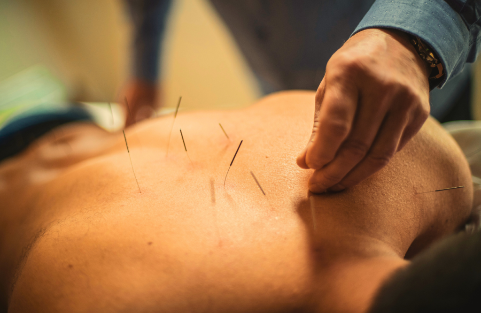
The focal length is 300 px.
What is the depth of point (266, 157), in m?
0.22
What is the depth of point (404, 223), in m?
0.20
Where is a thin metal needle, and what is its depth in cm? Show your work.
Location: (131, 161)
Edge pixels: (122, 129), (140, 193)
Size in pixels = √((140 - 122)² + (193 - 129)²) = 66 px
Real size ≈ 5.6 cm
Distance from the camera = focal length · real size / size in pixels = 300 · 5.6 / 66 = 25.5 cm
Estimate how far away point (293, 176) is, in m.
0.21
